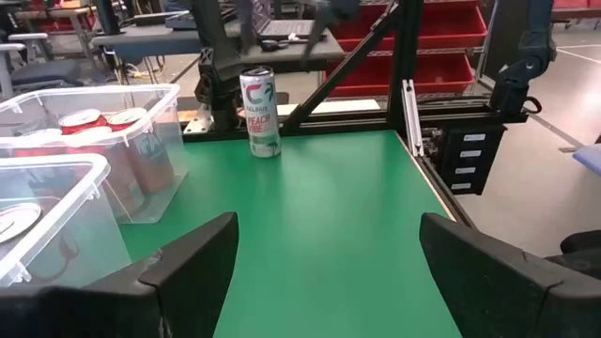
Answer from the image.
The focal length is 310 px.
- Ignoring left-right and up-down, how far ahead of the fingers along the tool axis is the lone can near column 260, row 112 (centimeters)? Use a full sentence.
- The approach-axis offset between the TCP and the lone can near column 260, row 112 is 43.5 cm.
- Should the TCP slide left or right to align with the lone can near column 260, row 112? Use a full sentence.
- The lateral correction needed for the lone can near column 260, row 112 is to the left.
